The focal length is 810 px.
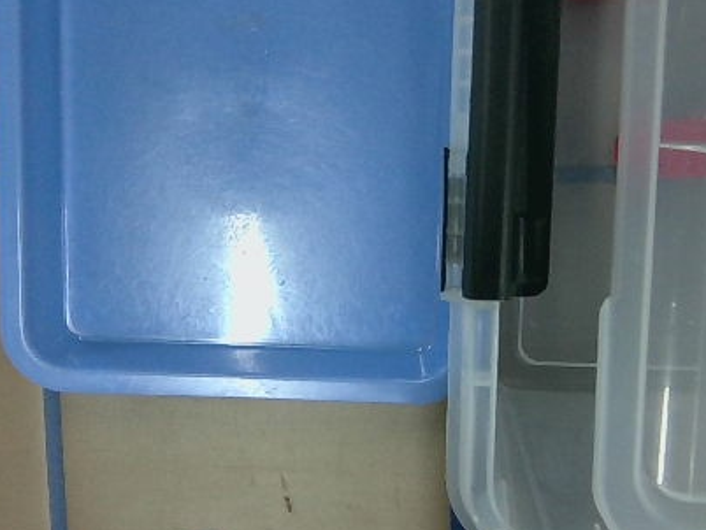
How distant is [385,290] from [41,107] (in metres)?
0.215

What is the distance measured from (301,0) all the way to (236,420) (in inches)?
9.64

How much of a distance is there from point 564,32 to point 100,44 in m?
0.260

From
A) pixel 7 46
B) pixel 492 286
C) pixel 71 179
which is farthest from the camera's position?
pixel 71 179

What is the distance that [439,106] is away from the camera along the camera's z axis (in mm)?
454

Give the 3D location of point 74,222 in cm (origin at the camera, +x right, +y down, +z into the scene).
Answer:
(-15.9, -2.5, 47.9)

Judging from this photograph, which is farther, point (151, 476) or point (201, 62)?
point (151, 476)

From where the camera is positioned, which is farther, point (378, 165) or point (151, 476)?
point (151, 476)

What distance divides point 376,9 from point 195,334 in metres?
0.213

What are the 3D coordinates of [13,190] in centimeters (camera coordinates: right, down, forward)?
(-18.3, -4.0, 45.2)

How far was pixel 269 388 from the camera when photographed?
459 millimetres

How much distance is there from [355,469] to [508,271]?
234 millimetres

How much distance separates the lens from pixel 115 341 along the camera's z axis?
1.591 ft

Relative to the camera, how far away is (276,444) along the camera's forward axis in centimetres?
48.8

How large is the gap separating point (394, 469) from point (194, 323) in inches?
5.74

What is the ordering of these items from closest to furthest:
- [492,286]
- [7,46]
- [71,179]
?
1. [492,286]
2. [7,46]
3. [71,179]

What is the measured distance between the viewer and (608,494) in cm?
29.9

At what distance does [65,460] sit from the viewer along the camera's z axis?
50.0cm

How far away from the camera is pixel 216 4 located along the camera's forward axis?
0.456 metres

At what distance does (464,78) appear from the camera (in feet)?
0.964

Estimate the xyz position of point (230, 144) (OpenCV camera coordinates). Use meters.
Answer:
(-0.069, -0.068, 0.466)

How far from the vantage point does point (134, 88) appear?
46.6cm
